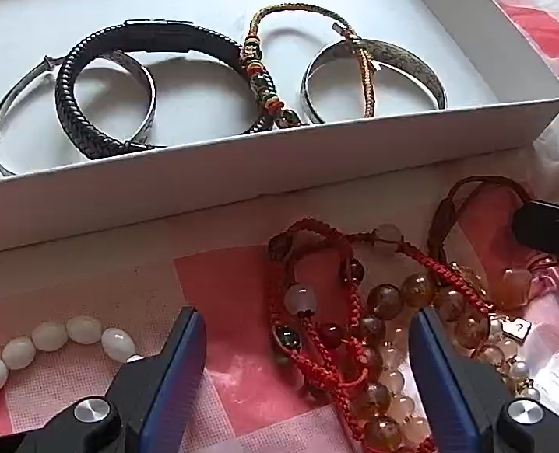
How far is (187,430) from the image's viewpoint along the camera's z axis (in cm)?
11.5

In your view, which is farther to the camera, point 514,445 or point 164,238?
point 164,238

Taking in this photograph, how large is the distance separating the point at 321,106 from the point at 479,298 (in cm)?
9.6

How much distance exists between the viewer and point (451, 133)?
0.552 ft

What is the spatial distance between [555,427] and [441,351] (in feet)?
0.107

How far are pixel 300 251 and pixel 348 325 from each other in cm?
2.9

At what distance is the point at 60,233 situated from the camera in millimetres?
132

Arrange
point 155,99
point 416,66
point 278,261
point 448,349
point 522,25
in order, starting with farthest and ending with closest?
point 522,25
point 416,66
point 155,99
point 278,261
point 448,349

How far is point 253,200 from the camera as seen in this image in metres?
0.158

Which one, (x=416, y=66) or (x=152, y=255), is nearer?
(x=152, y=255)

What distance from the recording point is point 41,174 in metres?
0.108

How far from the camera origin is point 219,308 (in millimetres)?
136

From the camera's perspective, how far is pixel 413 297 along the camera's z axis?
5.94 inches

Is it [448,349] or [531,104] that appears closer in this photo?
[448,349]

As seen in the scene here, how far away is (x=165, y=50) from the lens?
176 mm

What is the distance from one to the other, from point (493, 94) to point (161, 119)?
0.542 ft

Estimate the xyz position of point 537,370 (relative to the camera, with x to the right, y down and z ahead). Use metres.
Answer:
(0.087, 0.051, 0.142)

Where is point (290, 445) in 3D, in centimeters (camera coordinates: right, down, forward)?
(0.2, 5.8, 11.9)

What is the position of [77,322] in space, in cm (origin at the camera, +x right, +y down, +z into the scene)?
(-5.5, 2.6, 12.1)

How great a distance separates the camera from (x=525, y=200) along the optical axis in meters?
0.188

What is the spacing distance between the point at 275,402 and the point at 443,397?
0.052 m

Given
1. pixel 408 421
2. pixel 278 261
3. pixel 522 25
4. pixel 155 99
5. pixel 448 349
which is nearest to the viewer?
pixel 448 349

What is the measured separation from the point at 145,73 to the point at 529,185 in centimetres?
16.8
